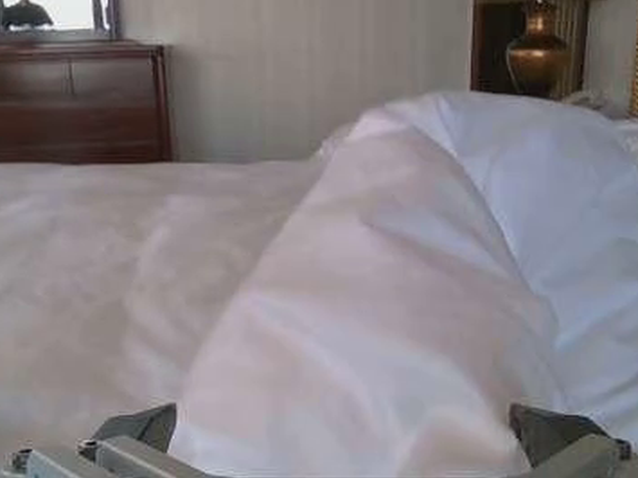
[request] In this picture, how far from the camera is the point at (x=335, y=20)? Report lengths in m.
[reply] 3.57 m
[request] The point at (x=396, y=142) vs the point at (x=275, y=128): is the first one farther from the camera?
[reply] No
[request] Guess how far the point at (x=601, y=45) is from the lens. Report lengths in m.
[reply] 2.46 m
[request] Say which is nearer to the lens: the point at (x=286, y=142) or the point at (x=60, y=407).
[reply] The point at (x=60, y=407)
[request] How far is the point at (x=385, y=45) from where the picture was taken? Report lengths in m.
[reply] 3.63 m
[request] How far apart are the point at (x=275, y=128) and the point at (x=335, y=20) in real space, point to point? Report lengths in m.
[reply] 0.62 m
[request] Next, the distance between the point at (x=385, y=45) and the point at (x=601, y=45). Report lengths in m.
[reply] 1.37 m
